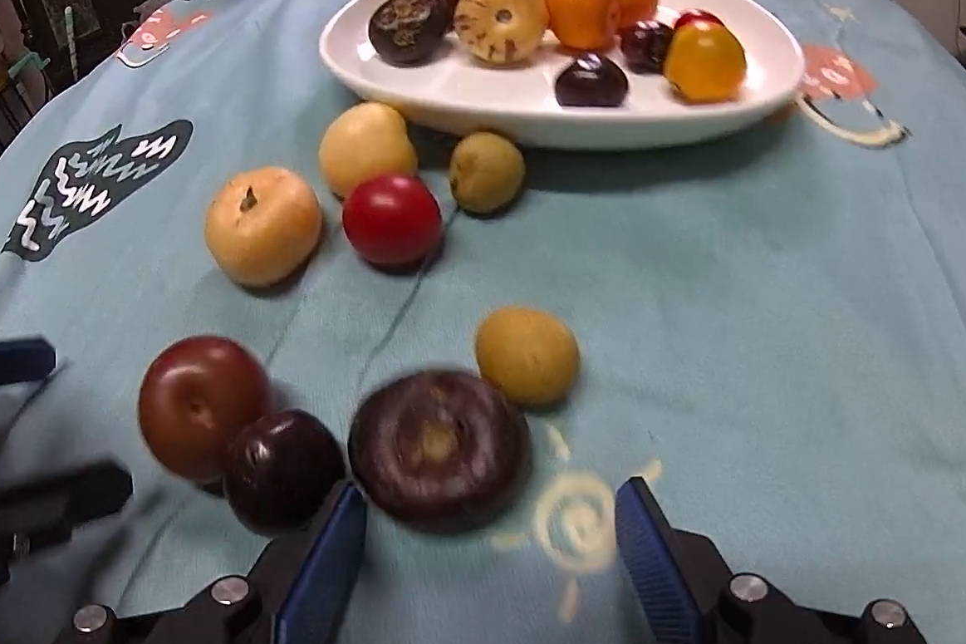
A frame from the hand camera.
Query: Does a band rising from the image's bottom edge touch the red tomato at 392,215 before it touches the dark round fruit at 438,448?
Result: no
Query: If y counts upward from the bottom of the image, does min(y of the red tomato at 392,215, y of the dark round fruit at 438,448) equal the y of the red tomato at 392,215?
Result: no
